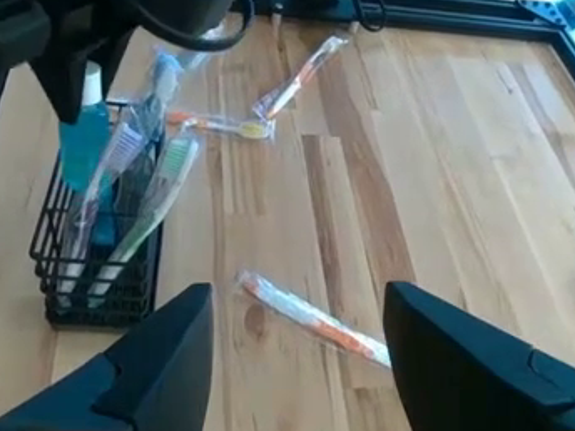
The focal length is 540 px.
Holding the gripper still, which way must the toothbrush at (181, 152) be shifted, left or right as the camera sees it, to end up at the gripper?
A) right B) left
Answer:
A)
Scanning the photo from left to right, which object comes up first: the toothbrush at (181, 152) or the white cap at (91, 84)?
A) the toothbrush B) the white cap
Answer:
B)
